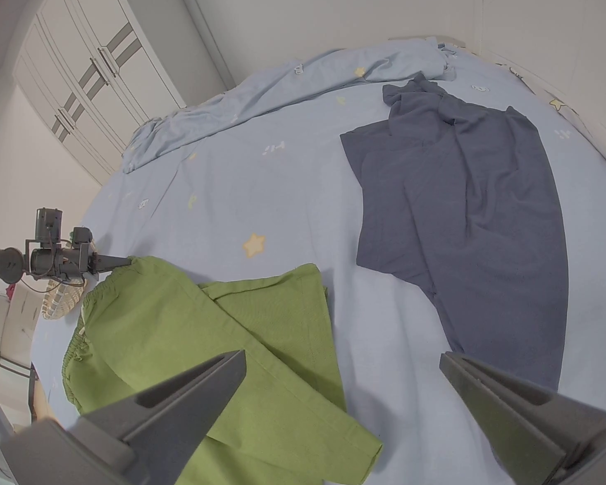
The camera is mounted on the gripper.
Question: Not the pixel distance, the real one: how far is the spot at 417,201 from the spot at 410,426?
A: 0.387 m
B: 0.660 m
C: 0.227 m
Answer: C

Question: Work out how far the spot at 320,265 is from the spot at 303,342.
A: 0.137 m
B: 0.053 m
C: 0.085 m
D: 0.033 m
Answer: C

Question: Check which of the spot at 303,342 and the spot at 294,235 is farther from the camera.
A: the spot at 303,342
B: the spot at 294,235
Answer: B

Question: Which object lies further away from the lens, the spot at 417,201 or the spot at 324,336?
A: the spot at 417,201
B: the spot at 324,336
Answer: A

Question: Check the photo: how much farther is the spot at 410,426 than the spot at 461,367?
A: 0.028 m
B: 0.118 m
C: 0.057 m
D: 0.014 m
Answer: C

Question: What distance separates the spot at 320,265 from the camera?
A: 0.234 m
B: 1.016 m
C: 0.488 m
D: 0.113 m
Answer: A

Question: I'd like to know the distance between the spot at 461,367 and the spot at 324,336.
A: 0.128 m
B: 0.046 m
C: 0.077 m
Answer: A

